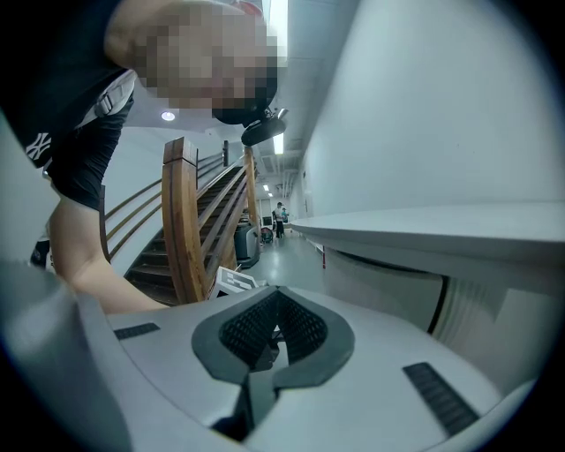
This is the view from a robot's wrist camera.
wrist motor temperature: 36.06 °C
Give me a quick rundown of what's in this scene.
It's an indoor corridor seen through a wide-angle camera, with a person leaning in from the left and the gripper at the bottom. A staircase with wooden railings rises on the left, and a long wall with a ledge runs along the right. Someone else is visible far down the corridor.

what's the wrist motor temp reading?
The wrist motor temperature reads 36.06 °C.

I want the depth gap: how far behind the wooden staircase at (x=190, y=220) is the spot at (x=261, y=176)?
approximately 386.7 centimeters

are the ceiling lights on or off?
The ceiling lights are on.

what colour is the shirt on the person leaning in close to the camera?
The shirt is black.

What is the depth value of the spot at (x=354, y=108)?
approximately 80.8 centimeters

